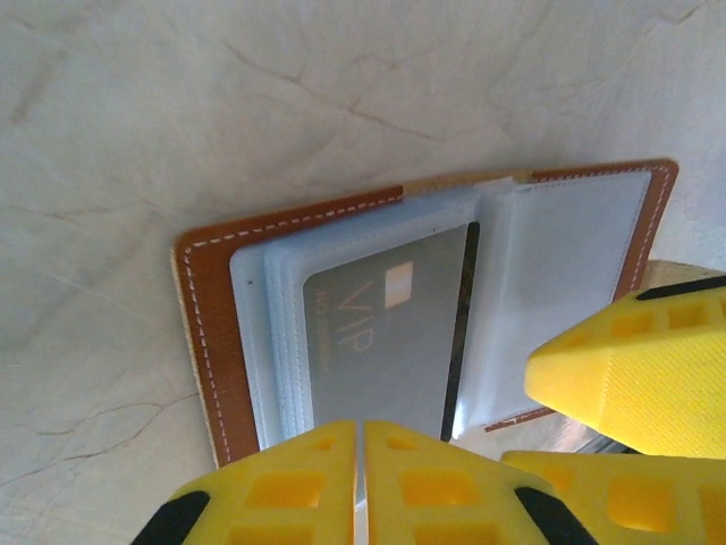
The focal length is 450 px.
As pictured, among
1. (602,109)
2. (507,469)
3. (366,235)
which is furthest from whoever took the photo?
(602,109)

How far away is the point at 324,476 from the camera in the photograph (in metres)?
0.07

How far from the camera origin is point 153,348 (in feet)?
0.32

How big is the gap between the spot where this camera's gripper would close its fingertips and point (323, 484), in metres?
0.03

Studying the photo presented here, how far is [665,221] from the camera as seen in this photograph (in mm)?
210

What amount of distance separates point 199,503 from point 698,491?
8.0cm

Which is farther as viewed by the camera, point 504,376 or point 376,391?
point 504,376

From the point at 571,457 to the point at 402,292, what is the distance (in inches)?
2.04

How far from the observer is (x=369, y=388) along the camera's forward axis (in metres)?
0.12

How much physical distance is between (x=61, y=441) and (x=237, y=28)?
0.09 m

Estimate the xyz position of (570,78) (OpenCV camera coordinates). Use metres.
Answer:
(0.065, -0.059, 0.134)

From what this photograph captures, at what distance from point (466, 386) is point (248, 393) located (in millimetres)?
76

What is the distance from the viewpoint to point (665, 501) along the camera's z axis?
0.249ft

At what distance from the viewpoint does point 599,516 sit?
0.249ft

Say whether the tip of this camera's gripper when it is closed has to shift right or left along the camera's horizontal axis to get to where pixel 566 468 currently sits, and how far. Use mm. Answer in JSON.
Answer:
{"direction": "right", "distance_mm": 40}

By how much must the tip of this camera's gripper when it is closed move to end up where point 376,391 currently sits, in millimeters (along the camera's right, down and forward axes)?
(5, -3, 30)

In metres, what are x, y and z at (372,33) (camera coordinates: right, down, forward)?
(0.003, -0.052, 0.095)

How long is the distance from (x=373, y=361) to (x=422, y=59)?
0.249 ft

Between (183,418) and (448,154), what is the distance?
9.7 cm

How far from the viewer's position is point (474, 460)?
0.233ft

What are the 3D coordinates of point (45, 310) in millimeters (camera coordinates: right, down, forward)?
(-59, 7, 84)

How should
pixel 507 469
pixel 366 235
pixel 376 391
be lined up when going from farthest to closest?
pixel 376 391 → pixel 366 235 → pixel 507 469

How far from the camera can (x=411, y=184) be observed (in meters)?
0.12

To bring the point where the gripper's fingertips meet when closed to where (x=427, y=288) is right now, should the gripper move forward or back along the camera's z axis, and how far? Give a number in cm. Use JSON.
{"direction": "forward", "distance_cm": 2.7}

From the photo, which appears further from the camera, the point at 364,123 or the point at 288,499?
the point at 364,123

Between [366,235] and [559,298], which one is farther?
[559,298]

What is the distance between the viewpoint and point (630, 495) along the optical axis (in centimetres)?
8.0
